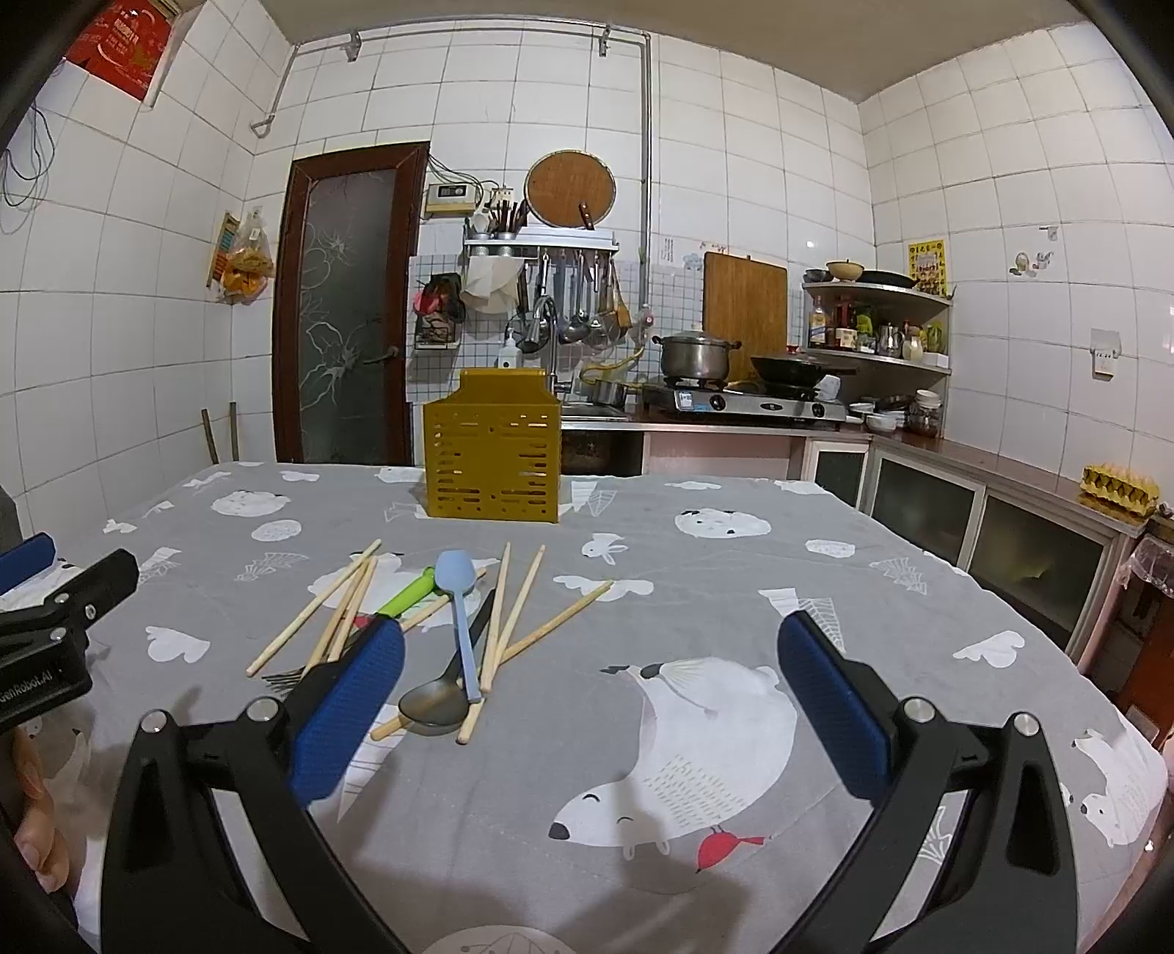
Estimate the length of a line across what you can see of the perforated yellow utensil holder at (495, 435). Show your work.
Actual size ≈ 15.0 cm
Opposite edges: (425, 445), (560, 445)
Apparent size = 560 - 425 = 135 px
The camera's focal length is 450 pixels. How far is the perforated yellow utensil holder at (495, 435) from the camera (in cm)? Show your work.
Distance = focal length * actual size / apparent size = 450 * 15.0 / 135 = 50.0 cm
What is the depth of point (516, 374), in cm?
53.4
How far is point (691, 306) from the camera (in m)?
1.79
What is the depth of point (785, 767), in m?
0.17
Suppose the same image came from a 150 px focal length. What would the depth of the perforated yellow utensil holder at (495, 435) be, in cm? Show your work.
Distance = focal length * actual size / apparent size = 150 * 15.0 / 135 = 16.7 cm
